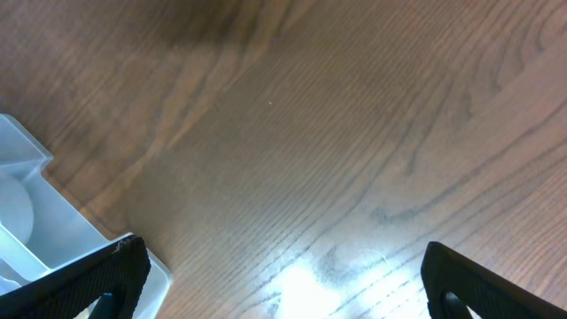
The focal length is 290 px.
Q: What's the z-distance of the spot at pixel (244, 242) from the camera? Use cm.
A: 28.2
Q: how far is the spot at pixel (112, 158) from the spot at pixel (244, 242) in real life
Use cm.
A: 15.1
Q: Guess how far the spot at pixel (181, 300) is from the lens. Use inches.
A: 11.4
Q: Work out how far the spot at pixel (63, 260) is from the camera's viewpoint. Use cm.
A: 28.4
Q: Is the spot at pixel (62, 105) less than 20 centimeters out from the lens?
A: No
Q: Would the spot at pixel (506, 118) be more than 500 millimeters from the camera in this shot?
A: No
